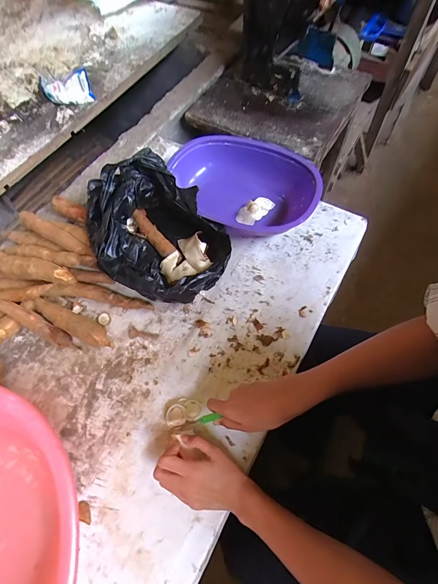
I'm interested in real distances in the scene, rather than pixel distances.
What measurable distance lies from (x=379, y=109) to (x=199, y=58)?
71.8 cm

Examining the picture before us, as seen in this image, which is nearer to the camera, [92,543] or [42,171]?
[92,543]

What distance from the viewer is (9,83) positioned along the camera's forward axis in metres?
0.851

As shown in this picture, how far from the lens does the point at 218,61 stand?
2.689ft

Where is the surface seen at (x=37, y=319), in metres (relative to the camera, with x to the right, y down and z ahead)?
(-0.315, 0.048, 0.527)

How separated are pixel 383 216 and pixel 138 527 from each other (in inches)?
52.99

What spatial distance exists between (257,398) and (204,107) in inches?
27.71

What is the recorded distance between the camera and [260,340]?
1.688 feet

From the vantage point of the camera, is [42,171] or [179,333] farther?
[42,171]

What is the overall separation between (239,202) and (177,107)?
34.7cm

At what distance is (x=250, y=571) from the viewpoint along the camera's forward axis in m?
0.463

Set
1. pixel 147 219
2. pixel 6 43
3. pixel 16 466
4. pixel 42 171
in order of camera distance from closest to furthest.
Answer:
1. pixel 16 466
2. pixel 147 219
3. pixel 6 43
4. pixel 42 171

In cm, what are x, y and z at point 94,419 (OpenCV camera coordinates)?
(-19.7, 20.3, 48.1)

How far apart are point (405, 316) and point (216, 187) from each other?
1025mm

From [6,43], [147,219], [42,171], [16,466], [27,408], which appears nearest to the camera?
[27,408]

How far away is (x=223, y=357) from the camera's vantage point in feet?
1.657

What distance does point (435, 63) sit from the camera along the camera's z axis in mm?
1584

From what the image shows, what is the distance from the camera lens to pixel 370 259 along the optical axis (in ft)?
4.181

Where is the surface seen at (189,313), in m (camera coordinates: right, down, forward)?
(-0.053, 0.039, 0.548)

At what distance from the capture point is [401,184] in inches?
51.08

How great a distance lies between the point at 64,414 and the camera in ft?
1.592

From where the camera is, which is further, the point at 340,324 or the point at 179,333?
the point at 340,324

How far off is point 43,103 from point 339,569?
107.3 centimetres
